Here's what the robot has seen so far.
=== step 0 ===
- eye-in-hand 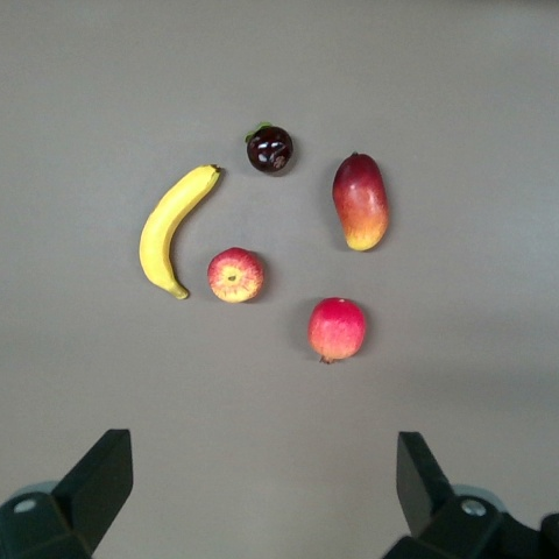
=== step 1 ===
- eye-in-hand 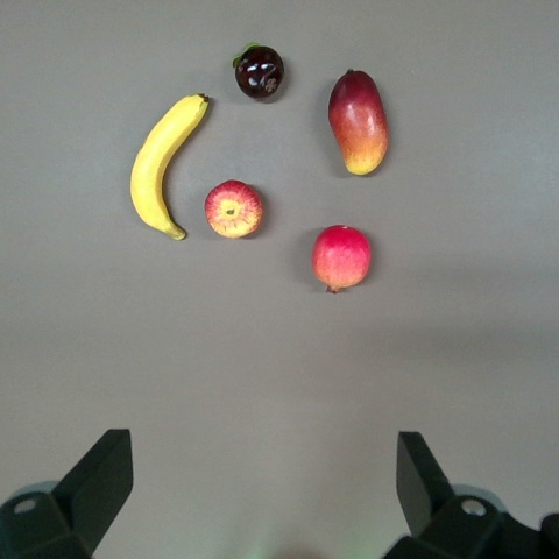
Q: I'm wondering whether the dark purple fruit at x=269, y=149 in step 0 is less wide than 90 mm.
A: Yep
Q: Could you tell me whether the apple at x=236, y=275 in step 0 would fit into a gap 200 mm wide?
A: Yep
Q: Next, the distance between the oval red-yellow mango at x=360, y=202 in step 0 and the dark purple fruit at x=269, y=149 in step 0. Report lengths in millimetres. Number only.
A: 135
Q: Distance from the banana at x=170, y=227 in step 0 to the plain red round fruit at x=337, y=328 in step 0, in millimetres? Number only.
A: 263
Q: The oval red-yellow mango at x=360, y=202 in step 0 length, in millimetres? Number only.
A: 117
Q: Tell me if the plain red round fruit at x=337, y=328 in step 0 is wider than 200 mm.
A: Nope
